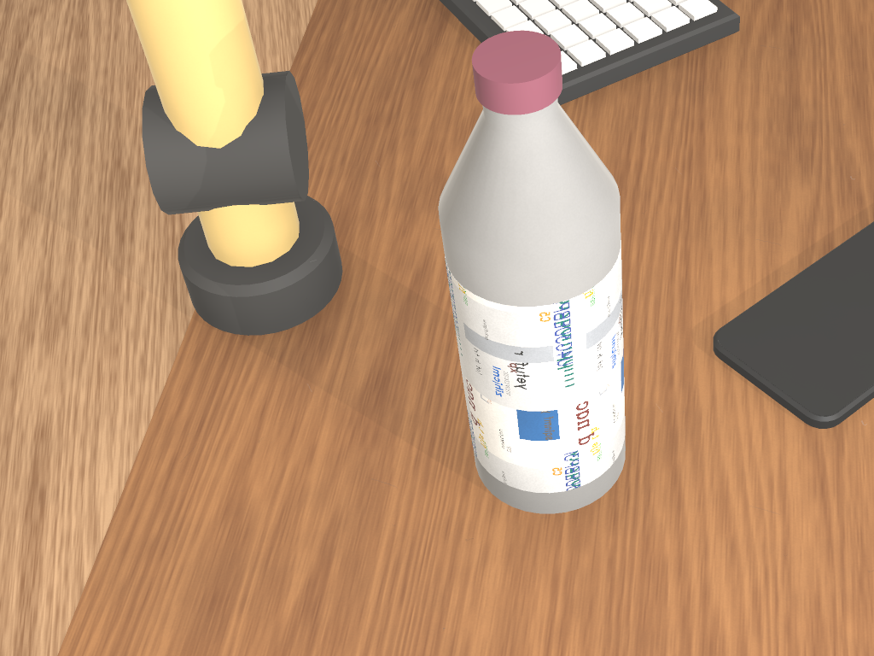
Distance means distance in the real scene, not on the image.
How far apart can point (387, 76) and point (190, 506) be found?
32.0 centimetres

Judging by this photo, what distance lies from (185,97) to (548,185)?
7.66 inches

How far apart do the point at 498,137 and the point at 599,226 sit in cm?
5.0

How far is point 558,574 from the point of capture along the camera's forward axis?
0.58 m

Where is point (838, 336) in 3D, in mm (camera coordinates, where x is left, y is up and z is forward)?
(-184, -4, 639)

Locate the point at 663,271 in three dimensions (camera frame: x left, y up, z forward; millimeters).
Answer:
(-113, 28, 692)

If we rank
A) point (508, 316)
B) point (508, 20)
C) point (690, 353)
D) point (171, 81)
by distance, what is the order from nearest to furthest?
point (508, 316), point (171, 81), point (690, 353), point (508, 20)

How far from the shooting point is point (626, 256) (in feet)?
2.30

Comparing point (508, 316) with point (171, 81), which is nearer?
point (508, 316)

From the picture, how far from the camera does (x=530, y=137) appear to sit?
1.562ft

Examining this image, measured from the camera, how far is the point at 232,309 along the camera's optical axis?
67.6cm

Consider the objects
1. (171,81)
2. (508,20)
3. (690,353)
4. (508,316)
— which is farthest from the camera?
(508,20)

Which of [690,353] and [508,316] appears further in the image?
[690,353]

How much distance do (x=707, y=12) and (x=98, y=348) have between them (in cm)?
39.6

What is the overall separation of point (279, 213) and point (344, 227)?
8.2 cm

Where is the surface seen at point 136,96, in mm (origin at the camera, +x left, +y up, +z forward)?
(183, 140, 846)

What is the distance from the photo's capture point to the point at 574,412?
55.3 cm

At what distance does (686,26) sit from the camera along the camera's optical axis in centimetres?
80.8

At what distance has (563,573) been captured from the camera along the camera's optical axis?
22.73 inches

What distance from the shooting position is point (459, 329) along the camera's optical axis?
0.55 m

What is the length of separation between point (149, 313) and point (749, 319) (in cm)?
30.0

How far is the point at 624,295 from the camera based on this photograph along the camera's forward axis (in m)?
0.68
